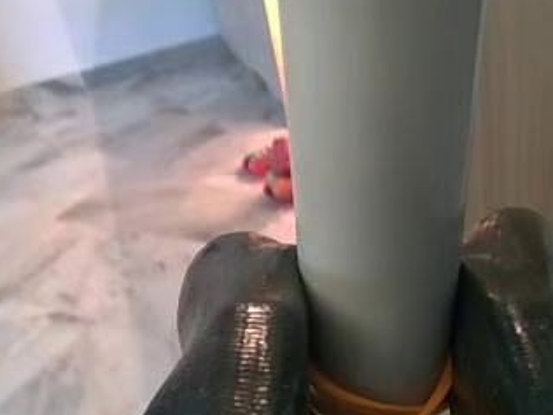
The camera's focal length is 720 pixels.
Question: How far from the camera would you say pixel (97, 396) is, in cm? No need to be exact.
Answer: Maybe 125 cm.

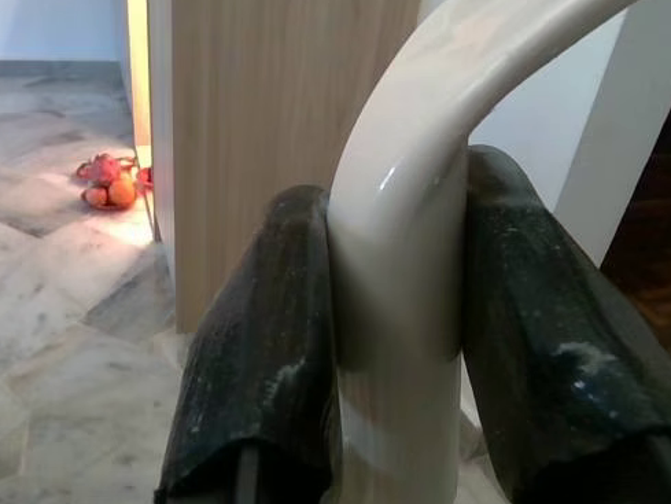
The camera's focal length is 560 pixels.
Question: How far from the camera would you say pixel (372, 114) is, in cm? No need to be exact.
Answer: Maybe 8 cm.

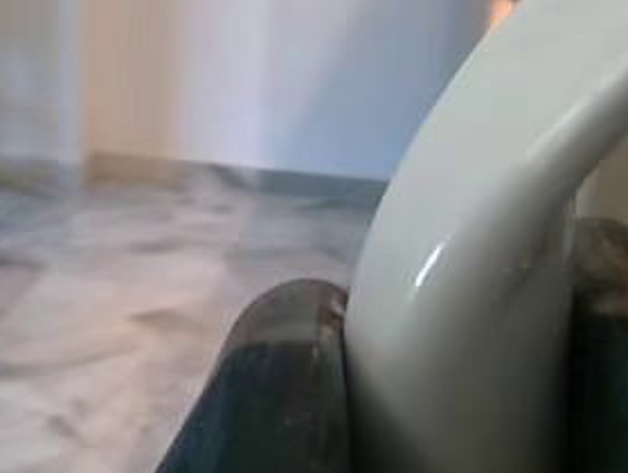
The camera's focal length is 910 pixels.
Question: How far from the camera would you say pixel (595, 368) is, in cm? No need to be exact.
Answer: Maybe 7 cm.

